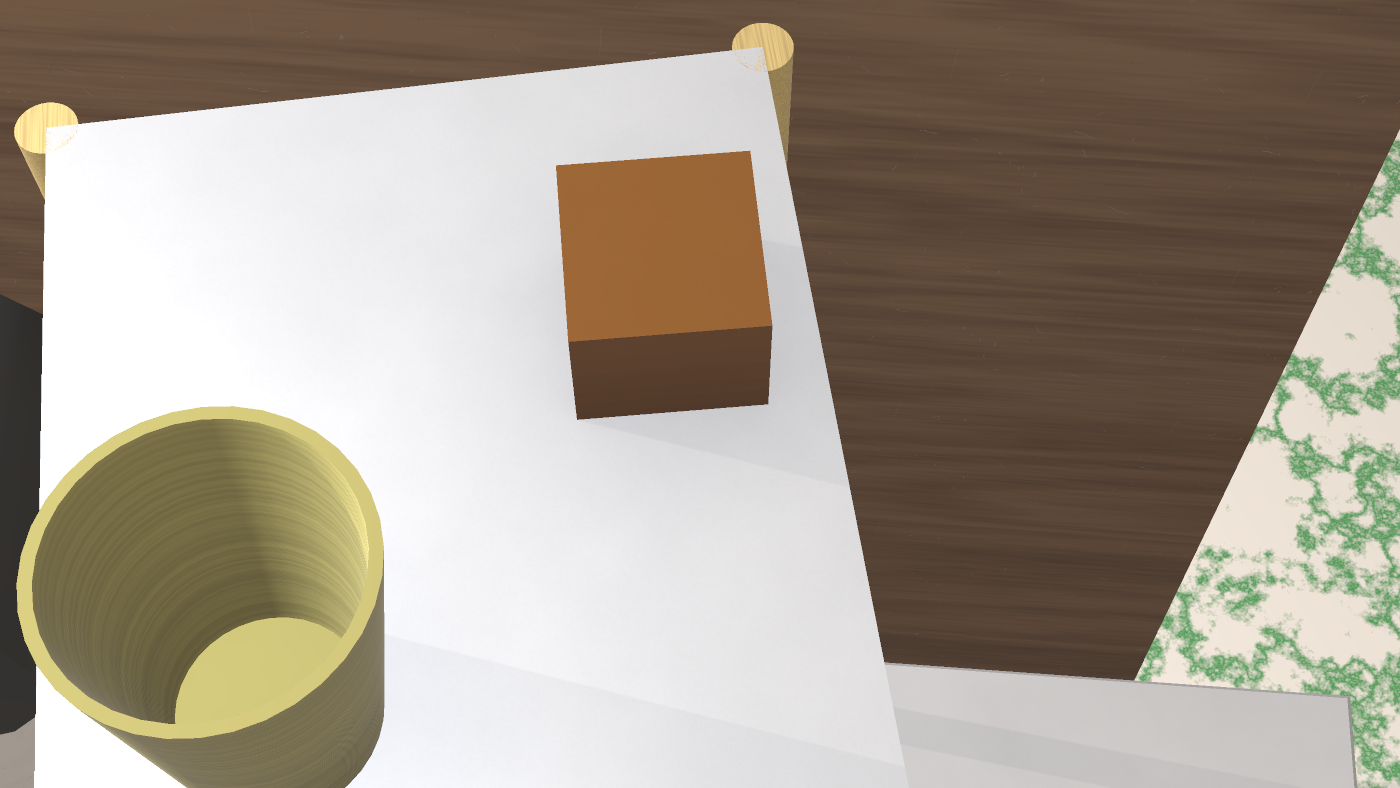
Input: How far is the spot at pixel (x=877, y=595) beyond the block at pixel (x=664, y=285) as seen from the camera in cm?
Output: 106.4 cm
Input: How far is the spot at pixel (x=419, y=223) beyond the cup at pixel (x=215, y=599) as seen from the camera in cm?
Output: 7.3 cm
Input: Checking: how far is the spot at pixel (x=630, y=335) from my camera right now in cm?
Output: 49.1 cm
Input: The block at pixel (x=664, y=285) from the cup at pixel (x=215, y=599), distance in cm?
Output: 12.8 cm
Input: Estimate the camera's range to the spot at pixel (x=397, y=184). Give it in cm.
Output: 55.9 cm
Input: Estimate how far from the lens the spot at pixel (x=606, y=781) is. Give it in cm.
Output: 47.7 cm
